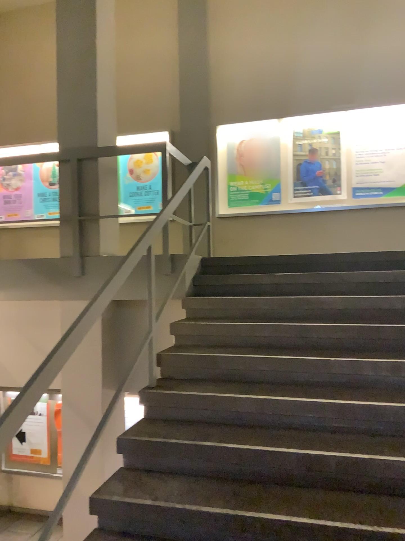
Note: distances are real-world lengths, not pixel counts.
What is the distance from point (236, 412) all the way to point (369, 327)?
1.08 m

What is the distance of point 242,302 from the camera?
334 centimetres

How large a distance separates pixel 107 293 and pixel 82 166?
1996 millimetres

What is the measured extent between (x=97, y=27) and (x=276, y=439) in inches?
142

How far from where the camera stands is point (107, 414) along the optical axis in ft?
12.5

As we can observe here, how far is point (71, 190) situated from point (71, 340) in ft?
7.29

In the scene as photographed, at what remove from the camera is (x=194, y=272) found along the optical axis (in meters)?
3.77

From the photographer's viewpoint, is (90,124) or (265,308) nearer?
(265,308)

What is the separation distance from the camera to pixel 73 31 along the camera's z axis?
3.82 meters

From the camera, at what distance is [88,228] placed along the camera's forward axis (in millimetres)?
3760

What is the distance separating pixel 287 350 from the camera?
281 centimetres

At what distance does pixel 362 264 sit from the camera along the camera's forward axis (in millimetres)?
3623

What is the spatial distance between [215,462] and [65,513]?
2183 millimetres

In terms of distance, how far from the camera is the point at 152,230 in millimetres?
2795

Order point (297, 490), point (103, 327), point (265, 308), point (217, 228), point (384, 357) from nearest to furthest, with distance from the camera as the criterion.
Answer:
point (297, 490)
point (384, 357)
point (265, 308)
point (103, 327)
point (217, 228)

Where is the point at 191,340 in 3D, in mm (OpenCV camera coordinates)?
(-66, 516, 3070)

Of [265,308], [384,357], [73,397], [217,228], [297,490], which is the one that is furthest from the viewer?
[217,228]

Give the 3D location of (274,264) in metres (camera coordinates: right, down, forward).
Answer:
(0.62, 0.00, 3.81)

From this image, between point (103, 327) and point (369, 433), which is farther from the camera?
point (103, 327)

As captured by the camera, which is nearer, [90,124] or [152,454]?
[152,454]

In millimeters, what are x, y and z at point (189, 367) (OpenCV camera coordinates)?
(-73, 638, 2785)

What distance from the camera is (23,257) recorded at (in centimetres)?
389

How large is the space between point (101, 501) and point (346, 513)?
107cm
